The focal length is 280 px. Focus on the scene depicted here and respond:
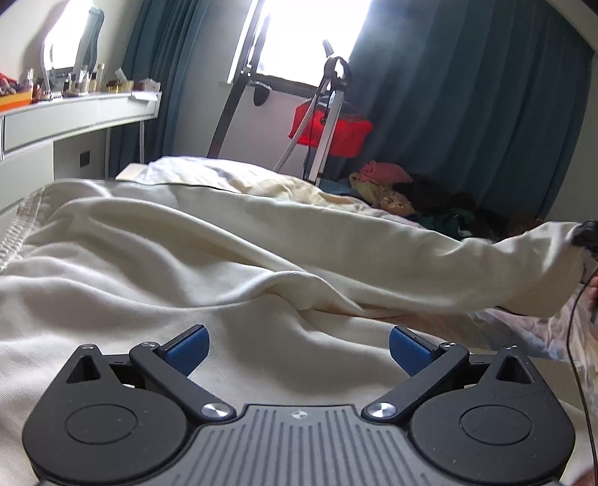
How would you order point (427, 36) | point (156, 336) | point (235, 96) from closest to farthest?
point (156, 336), point (235, 96), point (427, 36)

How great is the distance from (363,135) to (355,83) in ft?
1.661

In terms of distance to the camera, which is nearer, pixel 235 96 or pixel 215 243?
pixel 215 243

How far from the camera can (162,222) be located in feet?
1.011

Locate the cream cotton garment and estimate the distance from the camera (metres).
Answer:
[221,261], 0.308 metres

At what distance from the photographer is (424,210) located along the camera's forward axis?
133.0cm

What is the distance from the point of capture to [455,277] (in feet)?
0.972

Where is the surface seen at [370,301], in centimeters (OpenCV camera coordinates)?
(8.0, 6.4, 30.1)

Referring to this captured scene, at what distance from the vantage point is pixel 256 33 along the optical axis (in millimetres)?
1616

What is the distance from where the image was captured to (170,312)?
22.8cm

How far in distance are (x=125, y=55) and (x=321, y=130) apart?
1.803 m

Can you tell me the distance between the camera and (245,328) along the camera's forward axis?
0.242 meters

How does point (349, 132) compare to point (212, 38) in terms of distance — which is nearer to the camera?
point (349, 132)

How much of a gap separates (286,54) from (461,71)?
1188 mm

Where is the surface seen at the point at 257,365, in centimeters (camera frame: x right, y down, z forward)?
(-3.5, 10.2, 21.8)

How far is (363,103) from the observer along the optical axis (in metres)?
1.557

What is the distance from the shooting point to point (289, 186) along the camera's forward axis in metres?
0.616

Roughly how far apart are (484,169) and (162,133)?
2300mm
